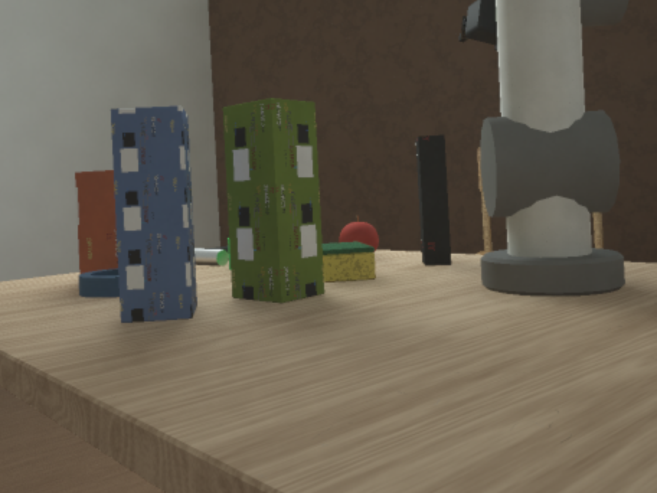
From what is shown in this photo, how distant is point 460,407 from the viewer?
360 millimetres

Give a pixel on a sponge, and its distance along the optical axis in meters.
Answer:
(347,261), 0.840 meters

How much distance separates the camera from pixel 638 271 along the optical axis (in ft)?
2.686

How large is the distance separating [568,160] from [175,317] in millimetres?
412

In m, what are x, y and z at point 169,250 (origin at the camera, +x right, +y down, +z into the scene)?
(-0.151, 0.003, 0.627)

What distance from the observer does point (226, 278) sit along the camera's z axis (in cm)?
92.0

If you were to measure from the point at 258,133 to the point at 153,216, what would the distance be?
15.0 cm

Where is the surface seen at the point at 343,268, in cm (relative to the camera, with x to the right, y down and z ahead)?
(1.7, 2.7, 84.0)

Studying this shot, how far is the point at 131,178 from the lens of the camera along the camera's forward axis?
61.7 cm

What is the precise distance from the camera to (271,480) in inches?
10.95

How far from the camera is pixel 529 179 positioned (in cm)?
68.1

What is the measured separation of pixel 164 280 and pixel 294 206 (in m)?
0.162

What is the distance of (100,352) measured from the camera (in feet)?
1.682

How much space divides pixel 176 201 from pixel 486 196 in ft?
1.135

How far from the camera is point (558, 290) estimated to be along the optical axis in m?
0.670

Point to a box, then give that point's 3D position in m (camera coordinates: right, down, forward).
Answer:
(432, 201), at (0.146, -0.065, 0.956)
